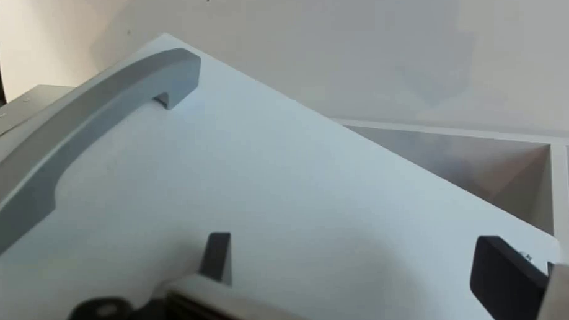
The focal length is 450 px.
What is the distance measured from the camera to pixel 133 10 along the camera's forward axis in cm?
47.3

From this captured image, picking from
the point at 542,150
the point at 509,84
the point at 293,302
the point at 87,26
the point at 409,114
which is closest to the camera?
the point at 293,302

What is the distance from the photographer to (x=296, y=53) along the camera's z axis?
42.5 centimetres

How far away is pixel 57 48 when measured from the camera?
1.808ft

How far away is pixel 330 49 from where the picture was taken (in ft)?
1.34

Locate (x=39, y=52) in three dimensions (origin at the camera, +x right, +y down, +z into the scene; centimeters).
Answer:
(-30.6, -13.4, 56.8)

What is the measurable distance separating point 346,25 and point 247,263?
0.27 m

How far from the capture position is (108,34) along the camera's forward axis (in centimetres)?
50.5

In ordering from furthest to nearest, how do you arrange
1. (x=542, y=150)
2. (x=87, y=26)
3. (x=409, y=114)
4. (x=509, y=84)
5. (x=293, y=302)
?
(x=87, y=26) → (x=409, y=114) → (x=509, y=84) → (x=542, y=150) → (x=293, y=302)

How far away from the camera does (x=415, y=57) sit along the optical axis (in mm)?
384

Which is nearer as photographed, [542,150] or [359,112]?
[542,150]

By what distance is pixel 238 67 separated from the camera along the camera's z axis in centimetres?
45.8

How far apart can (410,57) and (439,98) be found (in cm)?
4.4

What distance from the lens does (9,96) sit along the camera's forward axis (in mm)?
645

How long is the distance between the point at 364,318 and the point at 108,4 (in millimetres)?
438

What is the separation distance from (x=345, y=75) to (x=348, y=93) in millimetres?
17

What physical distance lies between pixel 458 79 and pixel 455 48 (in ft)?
0.08

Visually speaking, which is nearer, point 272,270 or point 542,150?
point 272,270

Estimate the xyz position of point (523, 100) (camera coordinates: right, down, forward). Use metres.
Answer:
(0.188, -0.047, 0.370)

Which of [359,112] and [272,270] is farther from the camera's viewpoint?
[359,112]

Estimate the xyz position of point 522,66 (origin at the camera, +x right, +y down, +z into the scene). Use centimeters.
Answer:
(18.0, -7.1, 35.7)

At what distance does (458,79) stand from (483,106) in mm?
30

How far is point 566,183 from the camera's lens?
0.936 ft
